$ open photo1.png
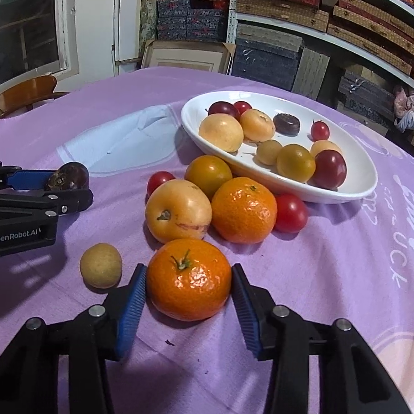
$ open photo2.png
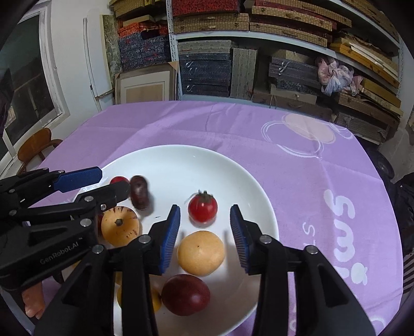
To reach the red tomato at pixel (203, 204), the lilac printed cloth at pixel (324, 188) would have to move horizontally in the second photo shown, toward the left.
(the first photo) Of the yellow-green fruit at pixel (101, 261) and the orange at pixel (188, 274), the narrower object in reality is the yellow-green fruit.
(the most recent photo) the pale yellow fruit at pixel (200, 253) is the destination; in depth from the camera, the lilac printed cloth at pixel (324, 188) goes closer
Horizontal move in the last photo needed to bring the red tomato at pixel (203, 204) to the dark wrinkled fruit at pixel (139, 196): left.
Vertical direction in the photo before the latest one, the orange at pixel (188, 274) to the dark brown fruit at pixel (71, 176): up.
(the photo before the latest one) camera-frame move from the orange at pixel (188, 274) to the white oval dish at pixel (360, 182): 19.7 cm right, 6.5 cm up and 8.9 cm forward
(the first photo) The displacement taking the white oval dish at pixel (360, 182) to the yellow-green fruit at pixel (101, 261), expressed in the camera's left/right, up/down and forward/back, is 24.8 cm left, 6.4 cm down and 7.0 cm back.
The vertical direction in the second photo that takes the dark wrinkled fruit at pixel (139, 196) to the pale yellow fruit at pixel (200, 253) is down.
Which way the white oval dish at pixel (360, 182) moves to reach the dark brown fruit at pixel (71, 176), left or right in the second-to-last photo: left.
